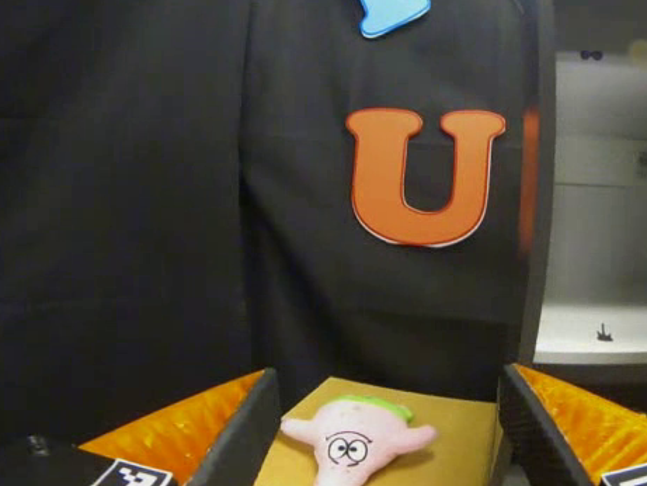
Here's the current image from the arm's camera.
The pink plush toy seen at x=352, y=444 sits 59.4 cm from the camera.
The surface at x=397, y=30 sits 85.4 cm from the camera.
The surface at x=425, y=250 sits 86.2 cm from the camera.
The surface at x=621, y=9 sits 48.4 cm from the camera.
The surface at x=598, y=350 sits 34.8 cm from the camera.
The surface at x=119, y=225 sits 79.4 cm from the camera.
